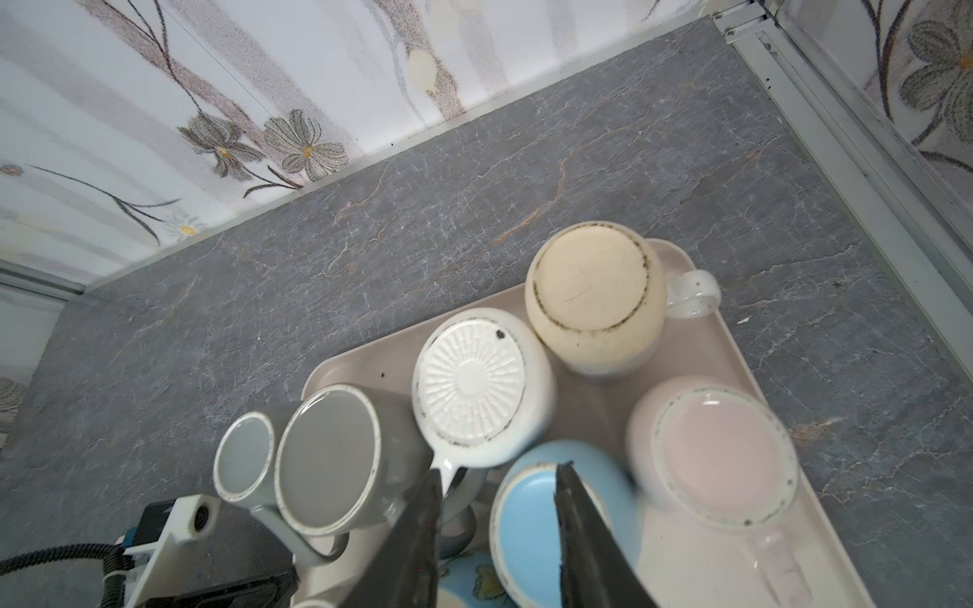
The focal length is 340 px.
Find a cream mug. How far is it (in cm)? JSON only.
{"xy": [591, 295], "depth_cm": 19.7}
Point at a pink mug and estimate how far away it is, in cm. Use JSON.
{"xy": [720, 452], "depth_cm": 14.8}
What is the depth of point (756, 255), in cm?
26.5
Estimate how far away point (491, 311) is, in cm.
20.4
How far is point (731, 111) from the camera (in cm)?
31.8
